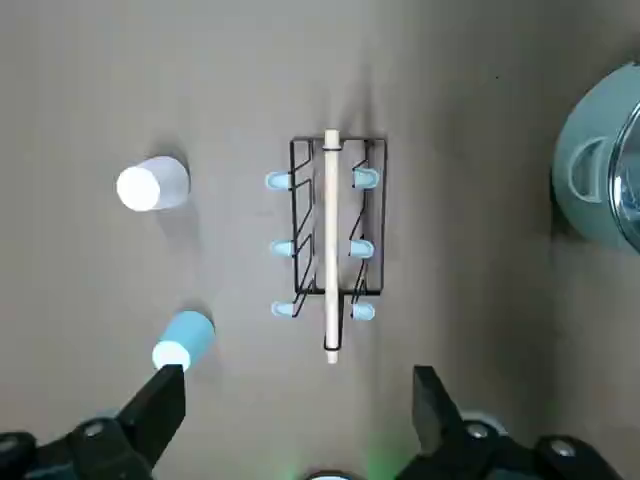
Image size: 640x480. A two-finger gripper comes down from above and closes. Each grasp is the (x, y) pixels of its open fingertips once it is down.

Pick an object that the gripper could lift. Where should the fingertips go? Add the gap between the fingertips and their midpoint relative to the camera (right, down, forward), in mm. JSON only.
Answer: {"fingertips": [[363, 196], [366, 156]], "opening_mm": 44, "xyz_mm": [47, -75, 423]}

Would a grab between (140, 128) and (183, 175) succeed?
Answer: No

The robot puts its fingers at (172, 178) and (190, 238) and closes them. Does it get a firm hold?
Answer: No

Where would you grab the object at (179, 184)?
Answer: [[143, 153], [163, 215]]

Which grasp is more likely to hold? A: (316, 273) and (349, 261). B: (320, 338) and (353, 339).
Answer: A

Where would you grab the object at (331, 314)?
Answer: [[317, 254], [348, 254]]

